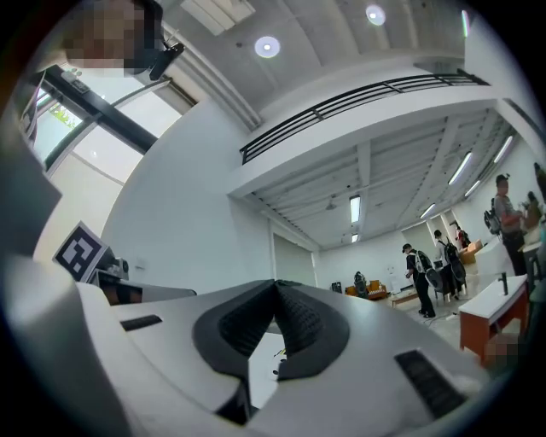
Q: the camera and the spot at [208, 256] more than 3 metres apart?
A: no
Q: At what distance from the camera does the spot at [327, 234] appear?
A: ~4.49 metres
Q: Which one is closer to the lens, the spot at [321, 131] or the spot at [161, 264], in this image?
A: the spot at [161, 264]
Q: Can you tell how far the spot at [304, 152] is from the camera?
A: ~1.32 metres
Q: Q: distance between the spot at [304, 152] and the spot at [363, 291]?
A: ~4.93 metres
